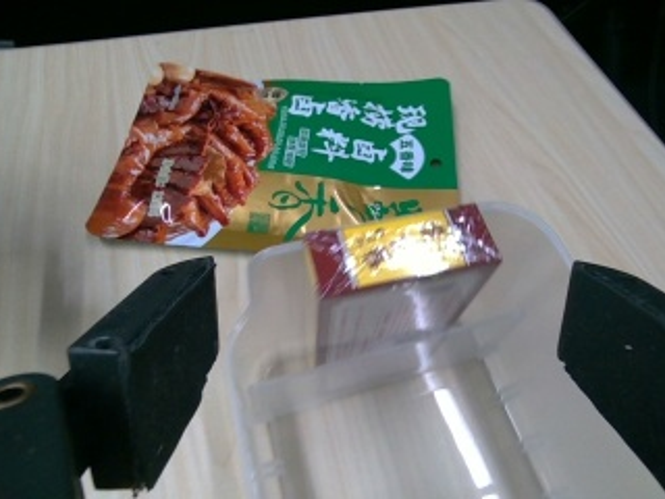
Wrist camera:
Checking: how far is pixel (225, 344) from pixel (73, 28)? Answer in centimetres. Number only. 37.1
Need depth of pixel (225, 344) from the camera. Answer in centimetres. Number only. 24.8
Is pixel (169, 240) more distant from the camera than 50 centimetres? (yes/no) No.
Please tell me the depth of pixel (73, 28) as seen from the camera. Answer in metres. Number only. 0.433
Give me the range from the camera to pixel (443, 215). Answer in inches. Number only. 5.8
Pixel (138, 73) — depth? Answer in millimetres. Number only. 358
